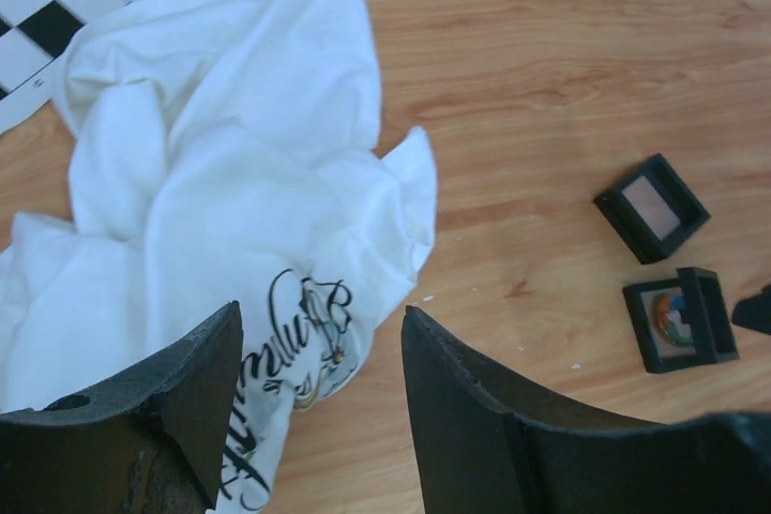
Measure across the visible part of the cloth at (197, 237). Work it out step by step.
Real size ≈ 20.8 cm
Edges: (69, 168), (373, 334)
Size in the image = sqrt((373 - 69)^2 + (334 - 168)^2) = 346 px
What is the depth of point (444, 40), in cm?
39.6
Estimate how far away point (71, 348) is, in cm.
23.2
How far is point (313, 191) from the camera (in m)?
0.274
